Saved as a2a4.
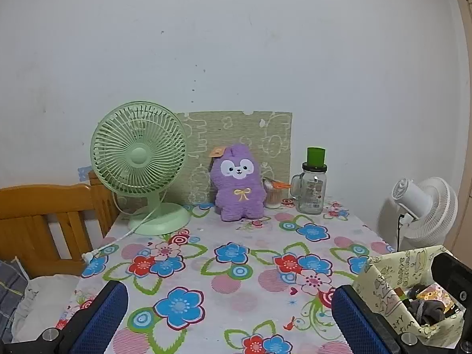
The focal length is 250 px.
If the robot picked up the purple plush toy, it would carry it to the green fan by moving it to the left in the frame.
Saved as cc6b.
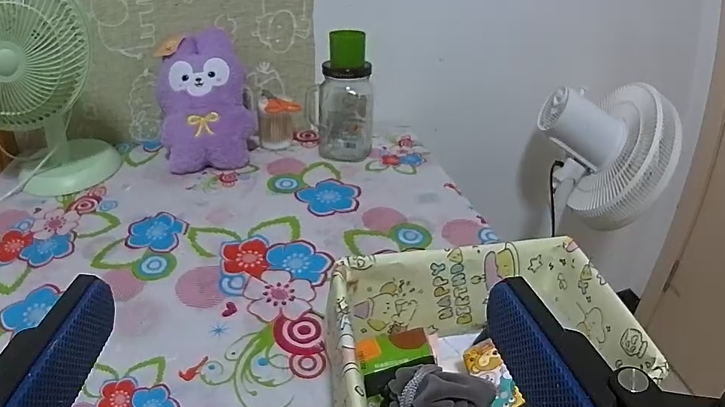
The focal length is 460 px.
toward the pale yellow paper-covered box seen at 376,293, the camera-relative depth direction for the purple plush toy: closer
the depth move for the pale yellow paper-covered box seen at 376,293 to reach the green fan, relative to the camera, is farther
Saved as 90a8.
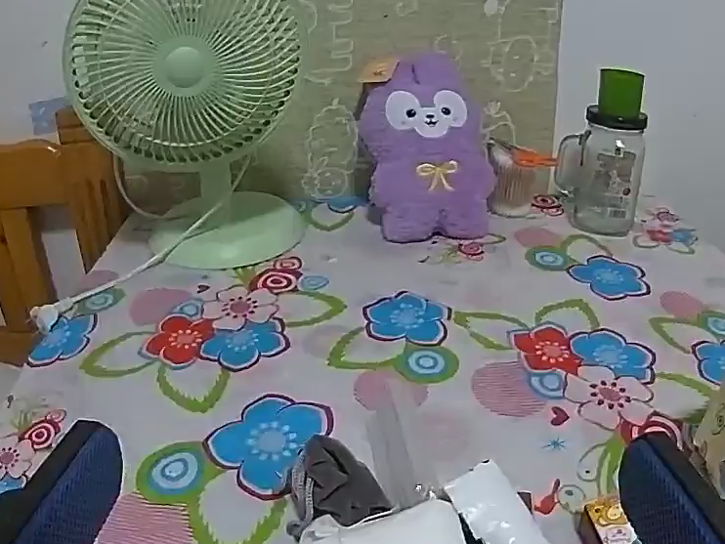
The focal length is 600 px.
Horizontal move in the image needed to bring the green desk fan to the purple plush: right.
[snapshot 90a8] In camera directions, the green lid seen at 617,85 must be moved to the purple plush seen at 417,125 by 219 mm to the left, 46 mm down and 37 mm forward.
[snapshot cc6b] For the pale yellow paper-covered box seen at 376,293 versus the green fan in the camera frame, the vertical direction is down.
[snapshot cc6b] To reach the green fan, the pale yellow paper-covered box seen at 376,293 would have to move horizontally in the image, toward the left.
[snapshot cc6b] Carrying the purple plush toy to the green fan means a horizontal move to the left in the frame.
